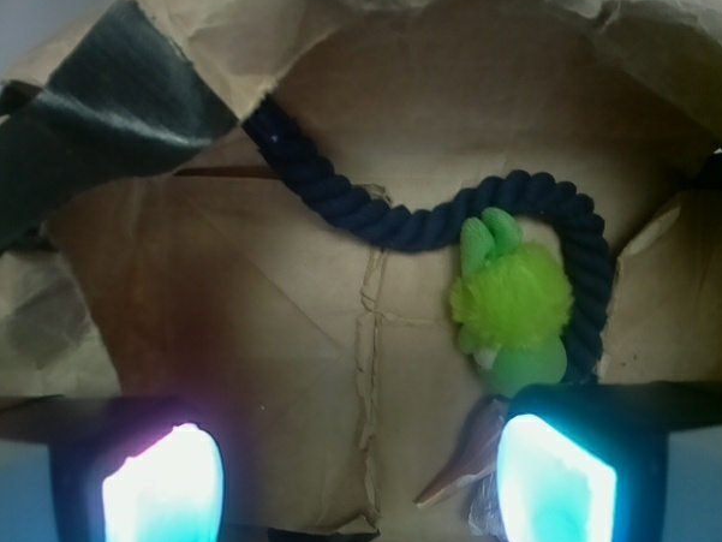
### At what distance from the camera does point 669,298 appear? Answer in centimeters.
approximately 18.1 centimeters

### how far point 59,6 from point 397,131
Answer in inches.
approximately 7.0 inches

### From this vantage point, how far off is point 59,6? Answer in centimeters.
approximately 17.3 centimeters

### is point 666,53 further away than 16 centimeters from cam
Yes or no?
no

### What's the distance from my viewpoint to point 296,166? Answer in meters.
approximately 0.135 meters

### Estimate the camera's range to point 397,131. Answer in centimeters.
approximately 16.7 centimeters

